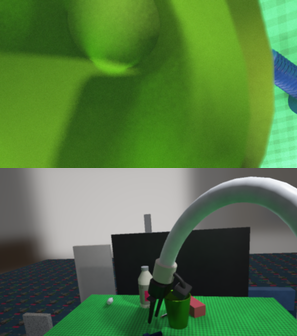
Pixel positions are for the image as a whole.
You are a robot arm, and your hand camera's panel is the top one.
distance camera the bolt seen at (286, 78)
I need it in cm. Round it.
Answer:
11 centimeters
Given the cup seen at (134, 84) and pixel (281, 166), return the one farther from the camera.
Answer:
pixel (281, 166)
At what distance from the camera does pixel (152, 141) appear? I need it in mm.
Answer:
71 millimeters
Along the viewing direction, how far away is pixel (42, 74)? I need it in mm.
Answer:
98 millimeters
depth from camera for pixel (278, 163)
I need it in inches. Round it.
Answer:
7 inches
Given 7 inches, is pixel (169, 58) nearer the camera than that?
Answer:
yes
